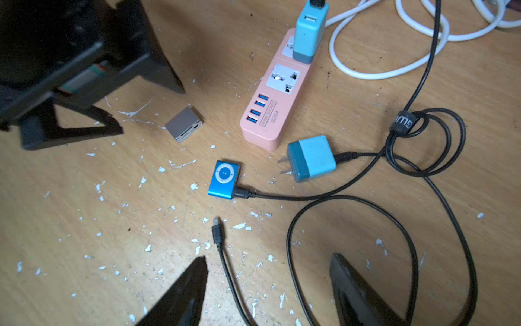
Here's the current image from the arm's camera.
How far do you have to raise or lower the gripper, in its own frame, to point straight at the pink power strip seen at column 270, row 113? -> 0.04m up
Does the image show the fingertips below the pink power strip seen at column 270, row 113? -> yes
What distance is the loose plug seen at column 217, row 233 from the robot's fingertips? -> about 0.12m
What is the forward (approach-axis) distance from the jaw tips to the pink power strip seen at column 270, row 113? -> about 0.15m
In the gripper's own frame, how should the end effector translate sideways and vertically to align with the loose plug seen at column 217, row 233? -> 0.05m left, 0.07m down
